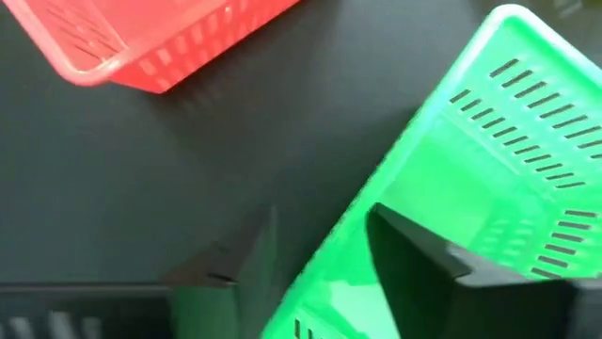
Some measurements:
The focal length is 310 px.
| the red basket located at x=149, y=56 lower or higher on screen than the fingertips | higher |
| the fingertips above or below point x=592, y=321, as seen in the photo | above |
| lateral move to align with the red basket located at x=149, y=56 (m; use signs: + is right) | -0.06 |
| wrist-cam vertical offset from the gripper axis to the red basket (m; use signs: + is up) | +0.05 |
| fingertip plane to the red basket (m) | 0.01 |
